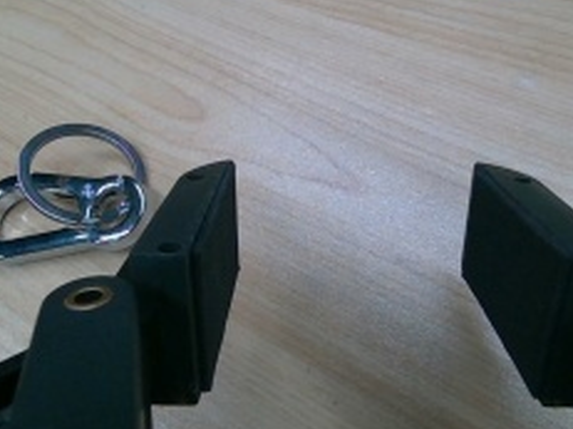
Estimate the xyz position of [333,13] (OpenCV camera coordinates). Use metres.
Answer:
(0.014, -0.061, 0.159)

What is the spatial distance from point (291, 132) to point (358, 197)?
0.027m

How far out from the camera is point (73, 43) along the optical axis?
0.567 feet

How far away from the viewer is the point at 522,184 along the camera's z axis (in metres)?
0.086

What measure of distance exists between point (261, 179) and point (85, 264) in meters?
0.048

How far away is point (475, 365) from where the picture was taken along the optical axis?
4.22 inches

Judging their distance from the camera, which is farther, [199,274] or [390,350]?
[390,350]

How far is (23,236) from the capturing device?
0.137 meters

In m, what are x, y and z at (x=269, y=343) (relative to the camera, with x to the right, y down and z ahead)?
(-0.004, 0.027, 0.117)

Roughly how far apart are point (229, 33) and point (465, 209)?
0.089 m

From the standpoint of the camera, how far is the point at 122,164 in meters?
0.146

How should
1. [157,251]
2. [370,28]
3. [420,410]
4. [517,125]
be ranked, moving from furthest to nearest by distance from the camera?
1. [370,28]
2. [517,125]
3. [420,410]
4. [157,251]

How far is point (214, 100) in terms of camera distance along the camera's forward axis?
0.151m

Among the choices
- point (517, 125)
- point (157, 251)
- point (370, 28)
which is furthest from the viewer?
point (370, 28)

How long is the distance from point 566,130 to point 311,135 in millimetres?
63

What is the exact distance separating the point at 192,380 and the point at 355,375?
4.5 centimetres

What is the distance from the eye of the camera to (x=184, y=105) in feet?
0.500

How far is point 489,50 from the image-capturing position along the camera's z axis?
0.468ft

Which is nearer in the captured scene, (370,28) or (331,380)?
(331,380)

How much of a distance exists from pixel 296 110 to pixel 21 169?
7.3cm

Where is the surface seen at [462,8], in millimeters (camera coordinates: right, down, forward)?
(51, -60, 151)

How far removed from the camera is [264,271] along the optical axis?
0.125 metres
